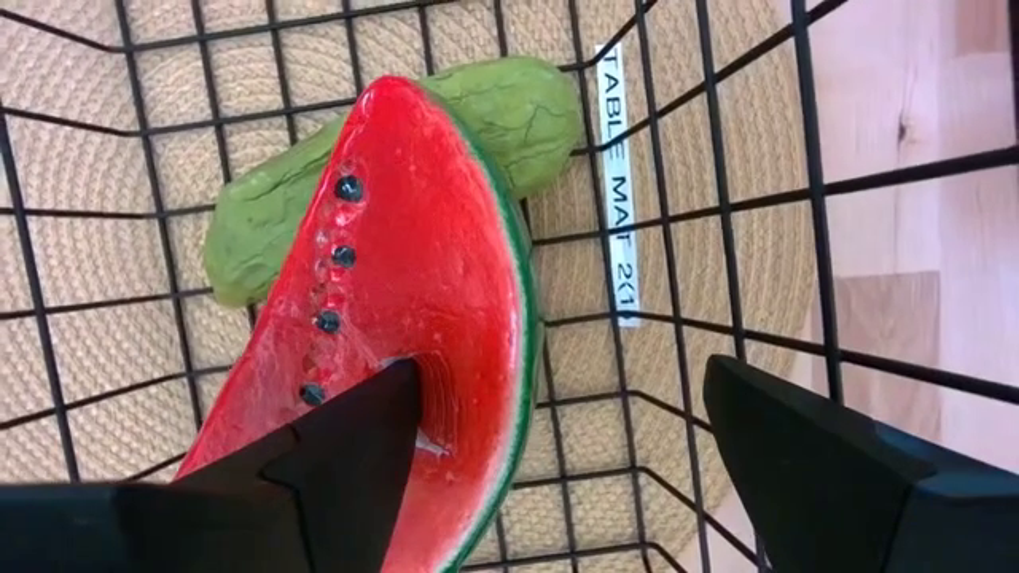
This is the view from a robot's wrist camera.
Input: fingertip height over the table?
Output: approx. 7.4 cm
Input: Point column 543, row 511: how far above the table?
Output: approx. 0.0 cm
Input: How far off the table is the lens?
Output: approx. 18.1 cm
